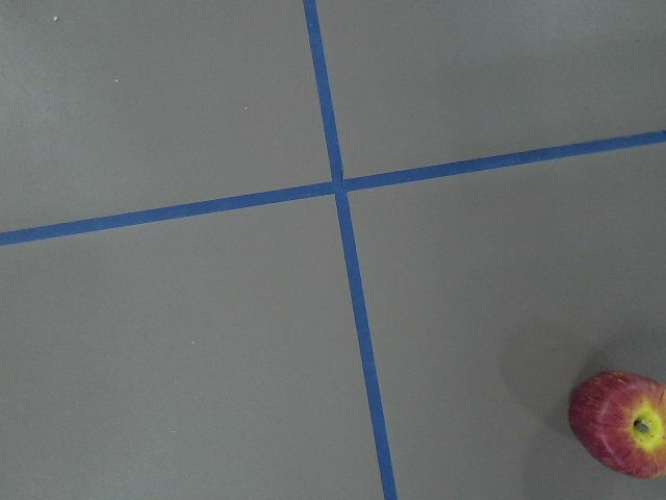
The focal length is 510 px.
Find the distance between the surface at (171, 384) and the camera. (Unit: millimeters) Answer: 404 mm
What's the distance from my viewpoint to the surface at (333, 132) in millimeters? Answer: 414 mm
Estimate how far the surface at (438, 164) lies from the surface at (333, 132) in the physical scene. (Unit: millimeters) Answer: 89 mm
what depth is the surface at (363, 146) at
(Unit: millimeters) Answer: 414 mm
